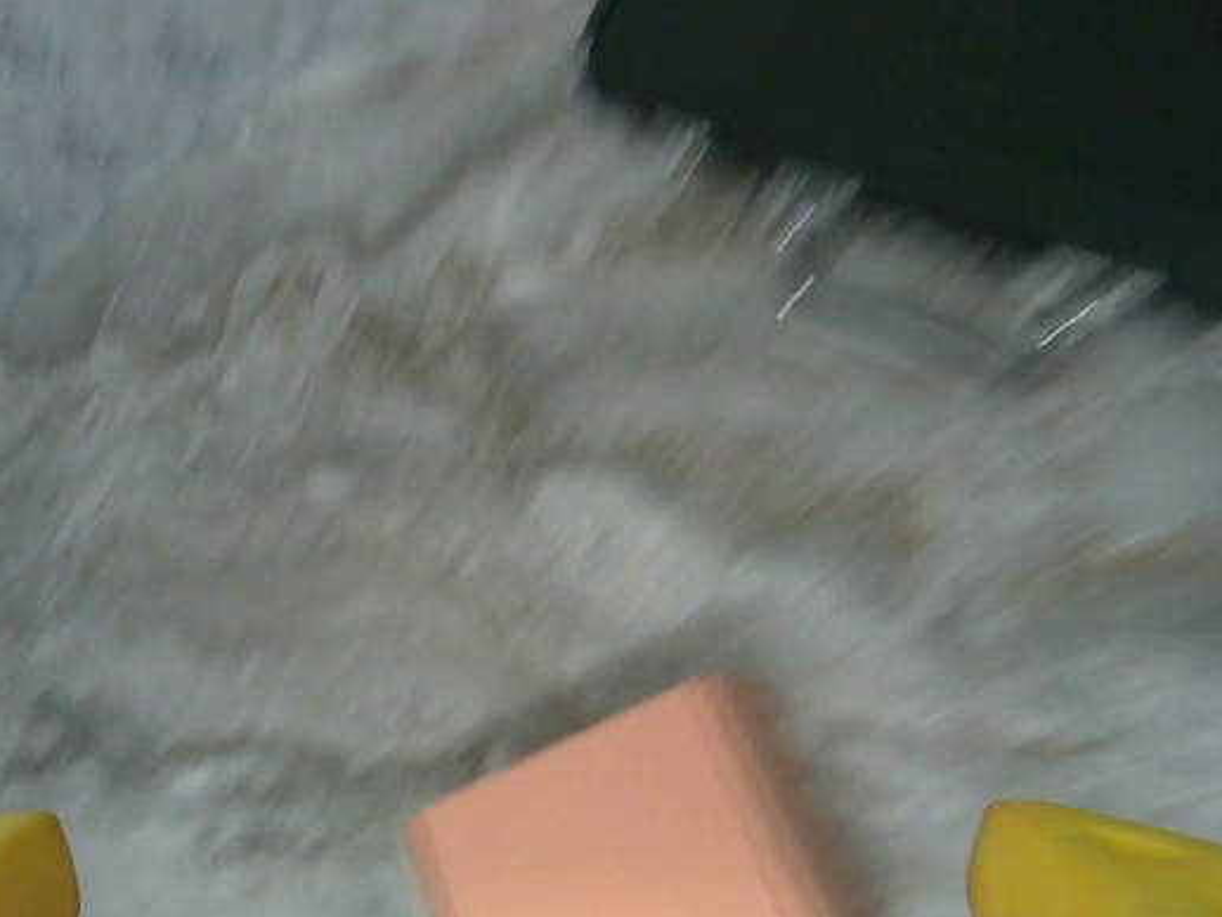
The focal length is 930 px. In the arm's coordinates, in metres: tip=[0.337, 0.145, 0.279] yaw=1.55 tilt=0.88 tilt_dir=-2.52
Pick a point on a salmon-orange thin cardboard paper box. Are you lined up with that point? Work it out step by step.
Salmon-orange thin cardboard paper box: pixel (629, 885)
Where the gripper would land if it went straight down: (990, 750)
Gap right in the image ≈ -0.112 m
Gap up in the image ≈ -0.043 m
Image right, in the arm's axes = (cos(yaw), sin(yaw)) = (cos(1.55), sin(1.55)) = (0.021, 1.000)
Image up, in the arm's axes = (-sin(yaw), cos(yaw)) = (-1.000, 0.021)
Move = gap right × image right + gap up × image up = -0.112 × (0.021, 1.000) + (-0.043) × (-1.000, 0.021) = (0.041, -0.113) m
New position = tip + move = (0.337, 0.145) + (0.041, -0.113) = (0.378, 0.032) m
Distance to move = √(0.041² + (-0.113)²) = 0.120 m
Lined up (within 0.02 m)? 0.120 ≥ 0.02, so no
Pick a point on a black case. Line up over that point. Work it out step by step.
Black case: pixel (1034, 93)
Where the gripper would land if it went straight down: (990, 750)
Gap right in the image ≈ 0.045 m
Gap up in the image ≈ 0.177 m
Image right, in the arm's axes = (cos(yaw), sin(yaw)) = (cos(1.55), sin(1.55)) = (0.021, 1.000)
Image up, in the arm's axes = (-sin(yaw), cos(yaw)) = (-1.000, 0.021)
Move = gap right × image right + gap up × image up = 0.045 × (0.021, 1.000) + 0.177 × (-1.000, 0.021) = (-0.176, 0.049) m
New position = tip + move = (0.337, 0.145) + (-0.176, 0.049) = (0.161, 0.194) m
Distance to move = √((-0.176)² + 0.049²) = 0.183 m
Lined up before moving (within 0.02 m)? 0.183 ≥ 0.02, so no
